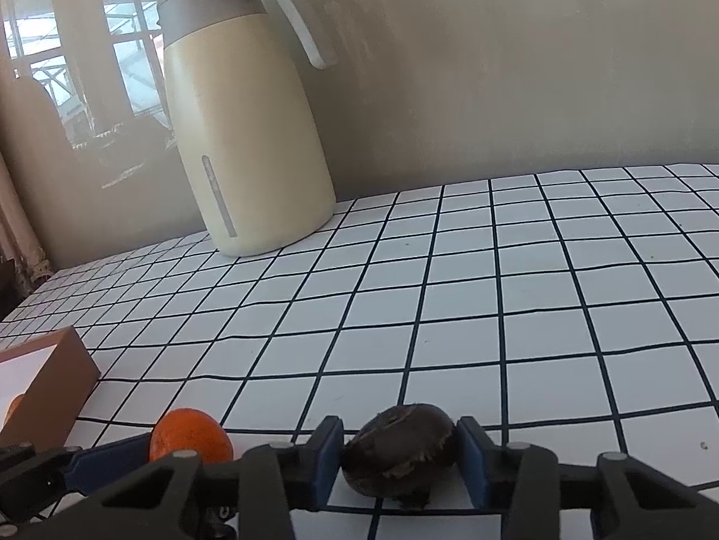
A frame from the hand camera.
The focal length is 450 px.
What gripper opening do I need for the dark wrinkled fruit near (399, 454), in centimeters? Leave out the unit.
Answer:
2.8
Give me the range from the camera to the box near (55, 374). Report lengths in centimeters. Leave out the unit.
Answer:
22.8
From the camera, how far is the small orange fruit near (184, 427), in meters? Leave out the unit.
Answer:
0.163
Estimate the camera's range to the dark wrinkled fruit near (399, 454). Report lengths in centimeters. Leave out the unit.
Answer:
12.5
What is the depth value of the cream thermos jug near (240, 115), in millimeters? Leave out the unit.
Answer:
325
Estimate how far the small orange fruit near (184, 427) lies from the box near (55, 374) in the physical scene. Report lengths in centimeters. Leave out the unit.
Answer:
15.6
